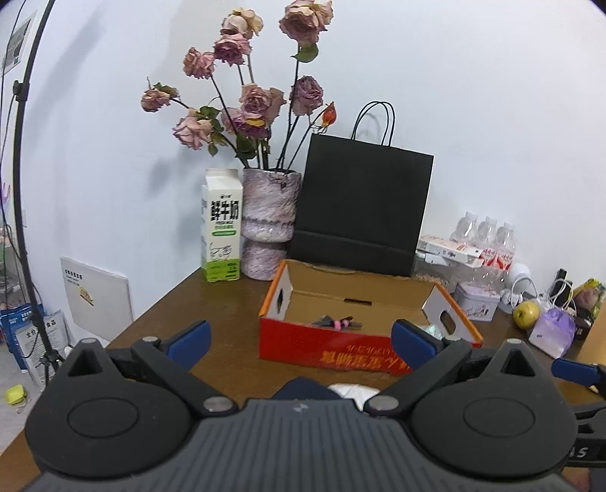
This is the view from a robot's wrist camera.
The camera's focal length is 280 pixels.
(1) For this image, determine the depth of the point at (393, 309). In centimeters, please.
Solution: 56.7 centimetres
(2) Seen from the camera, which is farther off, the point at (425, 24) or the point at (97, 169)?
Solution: the point at (97, 169)
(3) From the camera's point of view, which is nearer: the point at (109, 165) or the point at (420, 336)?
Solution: the point at (420, 336)
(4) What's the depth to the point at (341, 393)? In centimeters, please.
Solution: 30.8 centimetres
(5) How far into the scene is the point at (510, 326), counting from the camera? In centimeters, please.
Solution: 53.0 centimetres
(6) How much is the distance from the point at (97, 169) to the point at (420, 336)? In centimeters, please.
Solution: 101.8 centimetres
